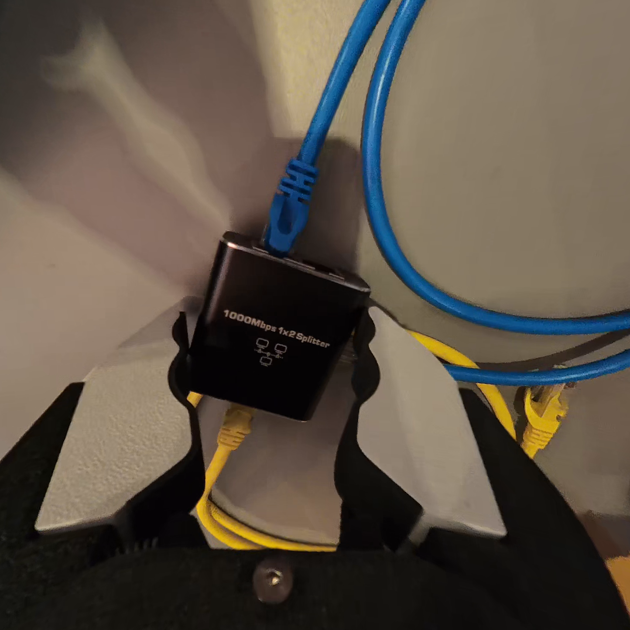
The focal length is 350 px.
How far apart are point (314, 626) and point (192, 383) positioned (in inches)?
3.68

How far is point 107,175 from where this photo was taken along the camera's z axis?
11.8cm

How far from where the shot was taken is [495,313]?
0.147 m

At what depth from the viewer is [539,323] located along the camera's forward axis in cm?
14.9

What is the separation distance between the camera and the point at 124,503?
0.186ft

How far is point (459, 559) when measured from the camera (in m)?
0.056

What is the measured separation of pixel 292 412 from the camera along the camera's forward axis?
133mm

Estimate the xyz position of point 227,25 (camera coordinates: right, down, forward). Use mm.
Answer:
(-27, -83, 105)

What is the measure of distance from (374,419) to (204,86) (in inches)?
4.35

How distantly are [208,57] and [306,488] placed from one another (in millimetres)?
201

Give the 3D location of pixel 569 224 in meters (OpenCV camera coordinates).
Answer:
(0.089, -0.031, 0.139)

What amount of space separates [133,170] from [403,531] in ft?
0.430

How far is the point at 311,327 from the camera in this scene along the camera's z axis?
121 mm

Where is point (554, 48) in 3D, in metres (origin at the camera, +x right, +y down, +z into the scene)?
(0.068, -0.076, 0.115)

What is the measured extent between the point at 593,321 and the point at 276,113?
0.142 m

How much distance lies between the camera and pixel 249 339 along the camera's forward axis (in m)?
0.119

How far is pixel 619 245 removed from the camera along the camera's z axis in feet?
0.473

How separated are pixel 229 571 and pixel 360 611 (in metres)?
0.018
